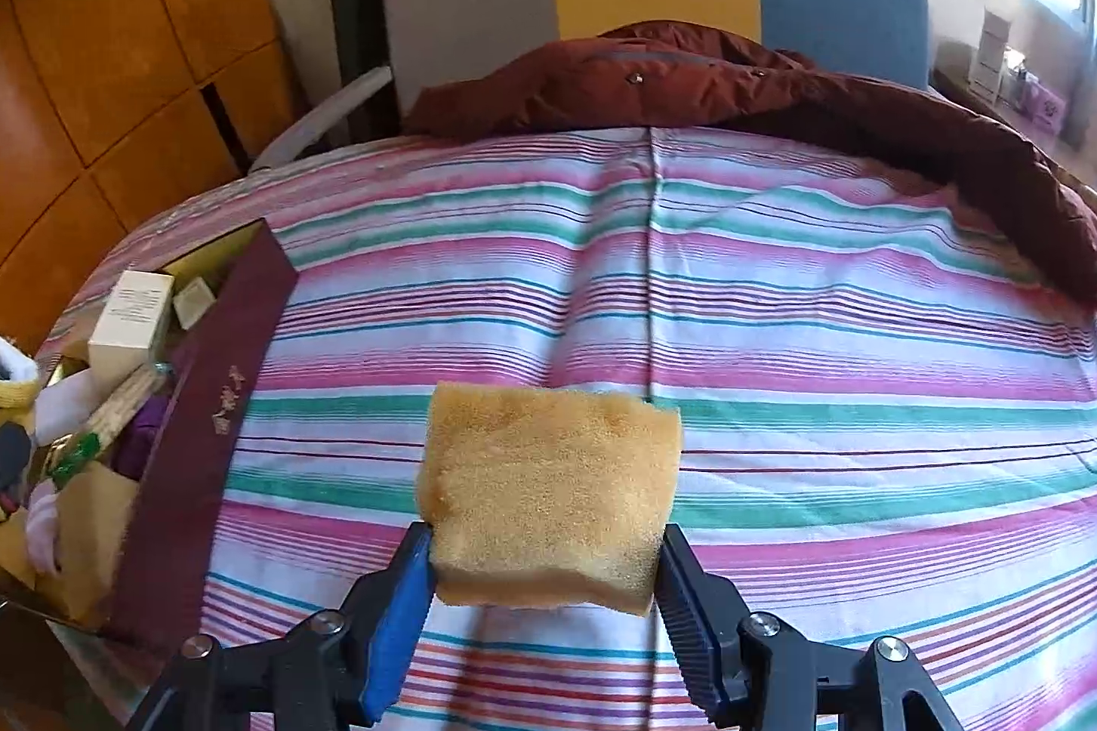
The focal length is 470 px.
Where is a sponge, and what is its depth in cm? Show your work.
Position in the image: (543, 493)
Opposite edges: (417, 491), (670, 507)
Size in pixels = √((670 - 417)² + (507 - 491)²) = 254 px
Actual size ≈ 6.3 cm
Depth = focal length · actual size / size in pixels = 470 · 6.3 / 254 = 11.7 cm
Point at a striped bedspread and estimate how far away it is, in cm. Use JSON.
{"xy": [907, 452], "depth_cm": 15.8}
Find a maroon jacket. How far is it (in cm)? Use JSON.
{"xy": [656, 74], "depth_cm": 29.3}
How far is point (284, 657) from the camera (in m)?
0.061
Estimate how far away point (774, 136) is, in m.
0.321
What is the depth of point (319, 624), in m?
0.071
